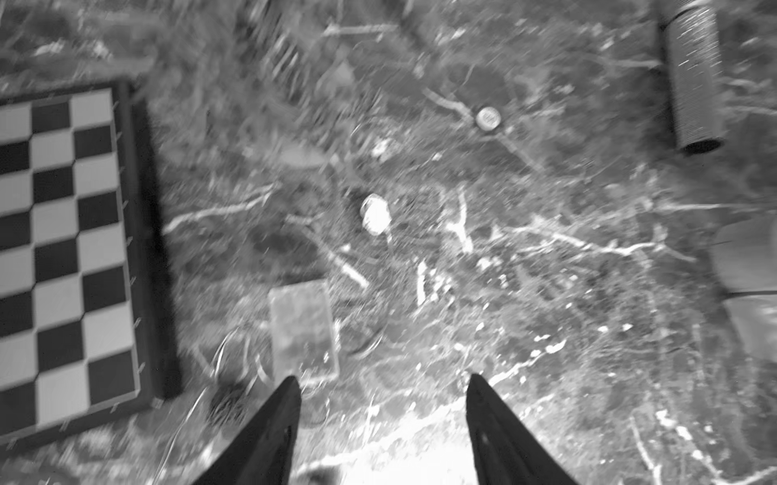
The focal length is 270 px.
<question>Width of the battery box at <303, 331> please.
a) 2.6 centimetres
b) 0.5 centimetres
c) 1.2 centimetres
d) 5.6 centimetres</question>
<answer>d</answer>
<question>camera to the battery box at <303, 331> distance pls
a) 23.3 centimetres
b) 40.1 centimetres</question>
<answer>a</answer>
